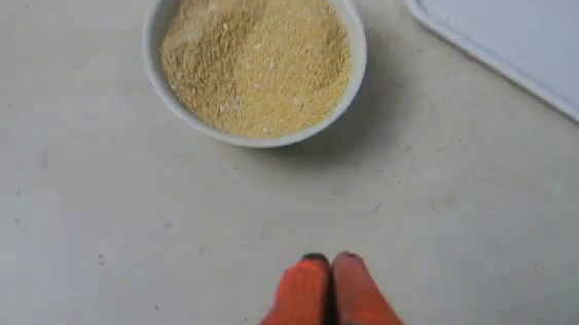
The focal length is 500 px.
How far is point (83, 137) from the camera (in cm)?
32.0
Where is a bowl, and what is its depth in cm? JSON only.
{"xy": [168, 2], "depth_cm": 29.6}
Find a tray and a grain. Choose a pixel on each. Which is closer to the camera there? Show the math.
Tray: at (551, 28), depth ≈ 39.2 cm
Grain: at (254, 49), depth ≈ 31.2 cm
Depths: 31.2 < 39.2
Closer to the camera: grain
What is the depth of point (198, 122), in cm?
27.4
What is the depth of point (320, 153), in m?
0.338
